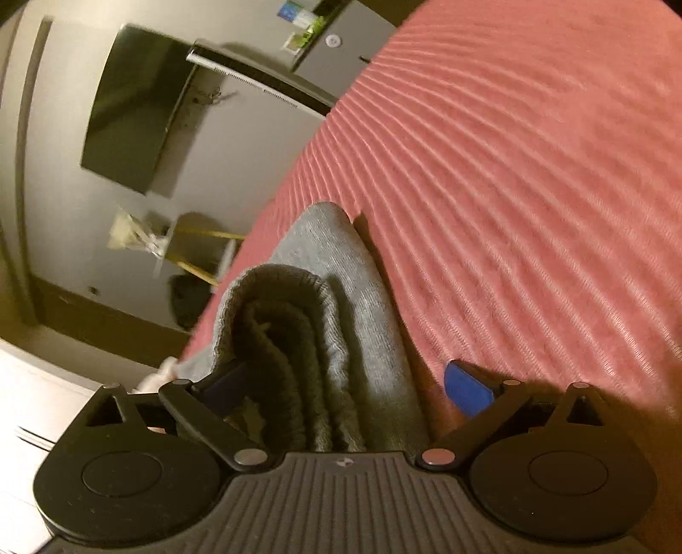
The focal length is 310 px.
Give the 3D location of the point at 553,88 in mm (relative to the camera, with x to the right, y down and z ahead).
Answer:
(112, -108, 119)

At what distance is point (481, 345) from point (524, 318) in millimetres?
23

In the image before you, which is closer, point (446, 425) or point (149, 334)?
point (446, 425)

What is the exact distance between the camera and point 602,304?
8.8 centimetres

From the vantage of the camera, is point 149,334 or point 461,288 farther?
point 149,334

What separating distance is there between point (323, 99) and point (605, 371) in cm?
152.9

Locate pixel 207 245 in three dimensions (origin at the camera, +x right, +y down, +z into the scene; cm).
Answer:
(-93.2, -29.7, 203.5)

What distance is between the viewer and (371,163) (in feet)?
0.856

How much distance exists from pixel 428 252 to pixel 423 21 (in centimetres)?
31.5

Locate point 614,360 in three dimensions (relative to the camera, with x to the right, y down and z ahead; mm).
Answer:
(92, 25, 79)

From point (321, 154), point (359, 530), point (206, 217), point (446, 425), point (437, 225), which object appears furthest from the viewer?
point (206, 217)

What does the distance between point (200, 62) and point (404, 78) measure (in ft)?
4.360

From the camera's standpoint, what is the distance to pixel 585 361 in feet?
0.290

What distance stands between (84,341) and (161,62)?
8.108ft

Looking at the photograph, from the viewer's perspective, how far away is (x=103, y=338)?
2.314 metres

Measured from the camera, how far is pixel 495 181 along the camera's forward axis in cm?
14.5

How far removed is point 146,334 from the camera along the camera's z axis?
8.321 feet

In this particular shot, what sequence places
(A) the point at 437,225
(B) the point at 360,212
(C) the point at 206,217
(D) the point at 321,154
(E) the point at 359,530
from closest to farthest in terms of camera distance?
(E) the point at 359,530
(A) the point at 437,225
(B) the point at 360,212
(D) the point at 321,154
(C) the point at 206,217

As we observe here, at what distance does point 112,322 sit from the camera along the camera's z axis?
239.3 centimetres

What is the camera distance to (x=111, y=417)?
0.224 ft

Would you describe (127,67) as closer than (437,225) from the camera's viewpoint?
No

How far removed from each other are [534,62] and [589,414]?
0.190m

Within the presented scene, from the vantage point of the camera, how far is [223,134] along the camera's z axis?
62.11 inches
